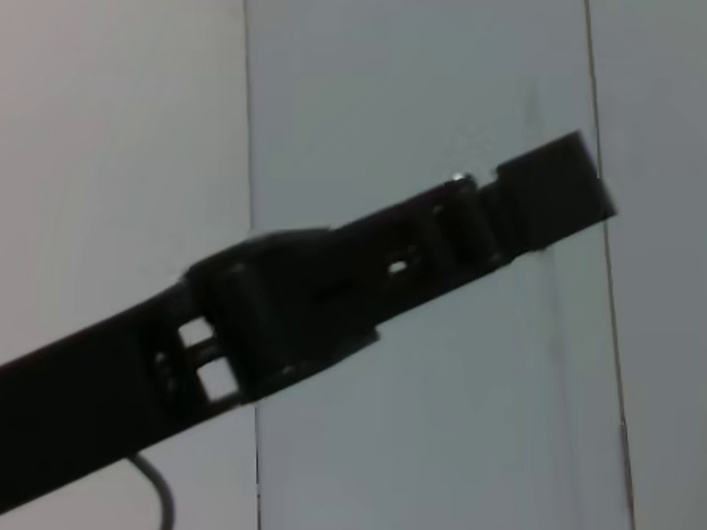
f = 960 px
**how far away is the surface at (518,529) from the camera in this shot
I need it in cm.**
around 60.1 centimetres

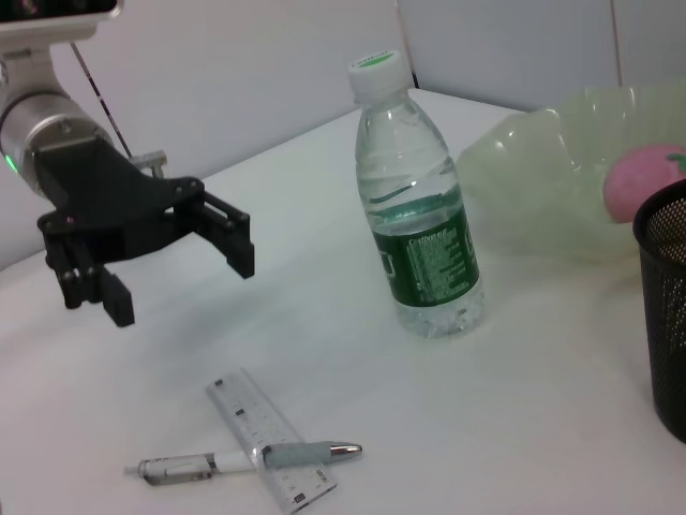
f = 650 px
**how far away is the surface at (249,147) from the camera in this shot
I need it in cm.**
around 87.2 centimetres

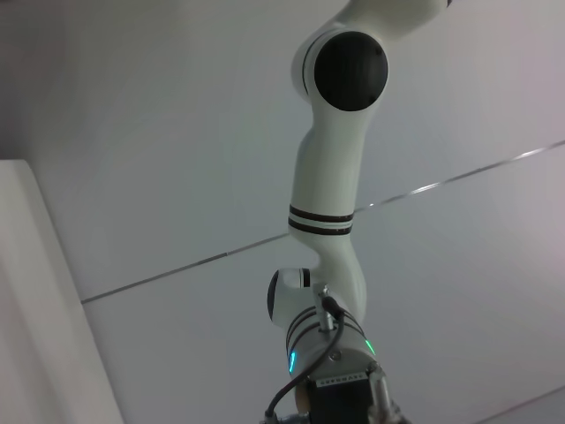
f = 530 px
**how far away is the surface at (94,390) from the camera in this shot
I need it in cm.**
around 67.1 centimetres

